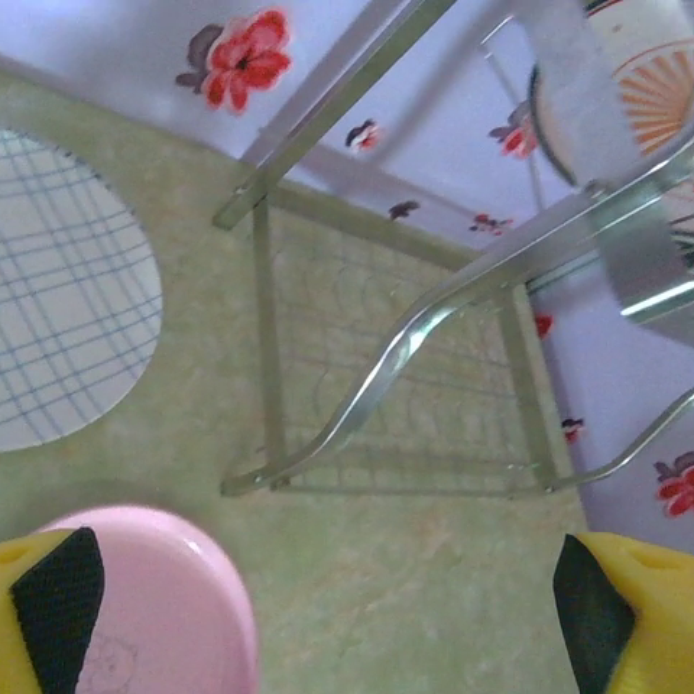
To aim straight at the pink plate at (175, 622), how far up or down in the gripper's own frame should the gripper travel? 29.5 cm down
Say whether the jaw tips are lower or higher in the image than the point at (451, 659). higher
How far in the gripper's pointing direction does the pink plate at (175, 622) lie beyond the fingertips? about 18.4 cm
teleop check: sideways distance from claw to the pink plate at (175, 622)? 10.9 cm left
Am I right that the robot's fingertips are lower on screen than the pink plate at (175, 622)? no
